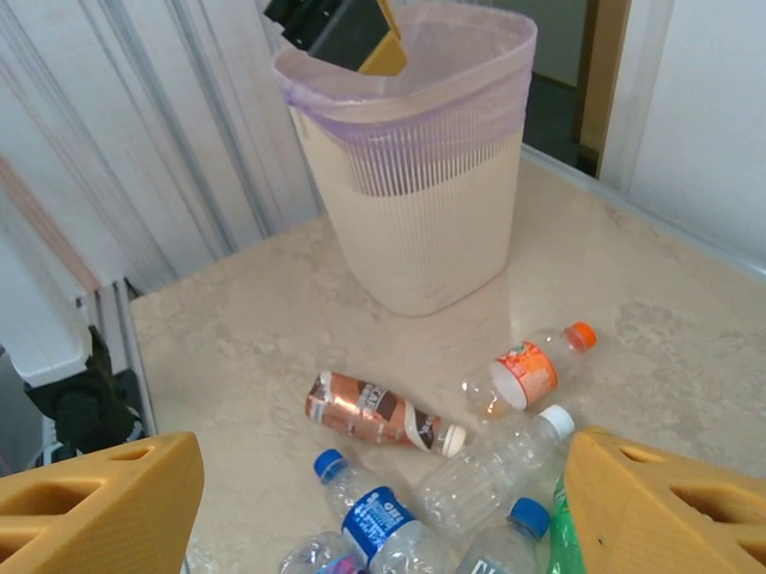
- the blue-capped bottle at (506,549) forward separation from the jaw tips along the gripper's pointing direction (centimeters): 17
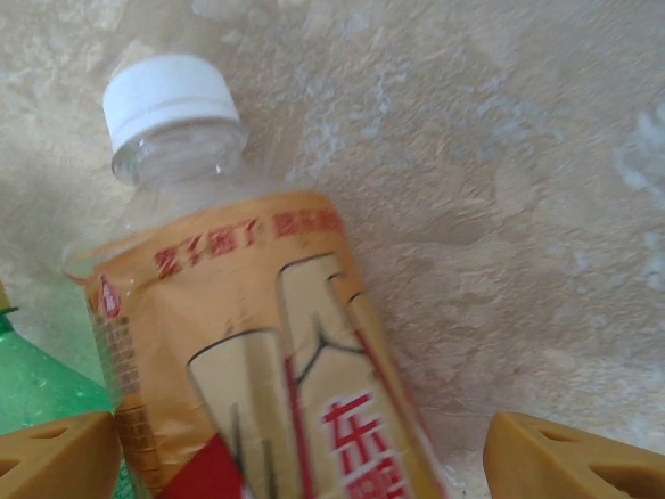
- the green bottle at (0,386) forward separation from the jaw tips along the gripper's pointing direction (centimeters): 2
